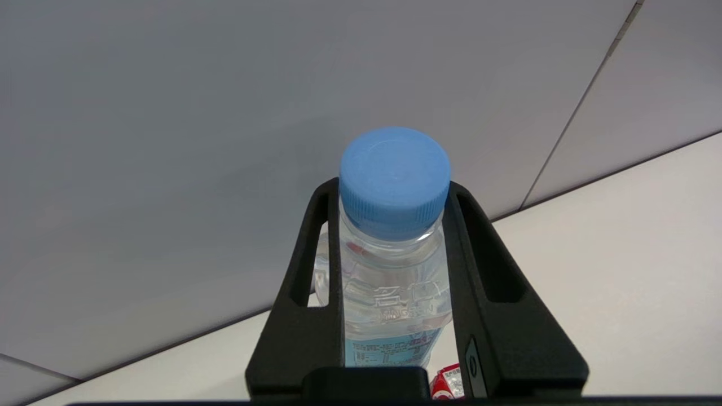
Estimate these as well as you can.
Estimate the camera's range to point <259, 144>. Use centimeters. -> 17 centimeters
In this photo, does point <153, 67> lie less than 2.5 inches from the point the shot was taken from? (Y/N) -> N
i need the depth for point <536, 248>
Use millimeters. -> 345 millimeters
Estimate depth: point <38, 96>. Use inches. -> 5 inches
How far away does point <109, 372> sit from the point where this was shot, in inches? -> 11 inches
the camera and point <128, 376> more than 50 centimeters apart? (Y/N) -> N
